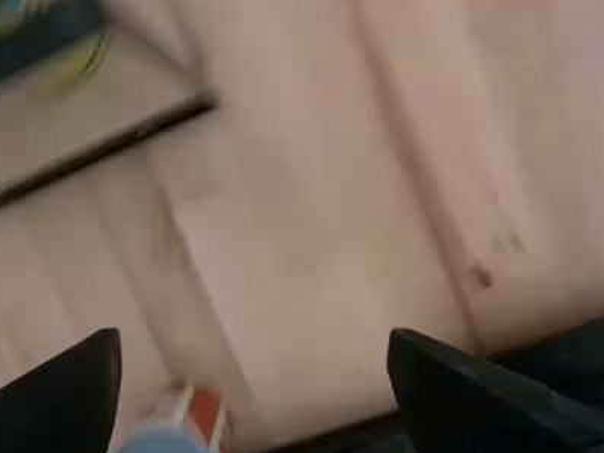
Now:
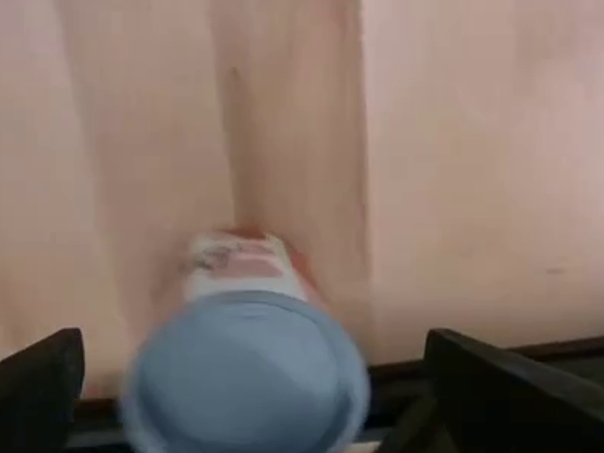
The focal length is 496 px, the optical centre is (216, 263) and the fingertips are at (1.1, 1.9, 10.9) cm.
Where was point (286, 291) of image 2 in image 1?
[174, 431]
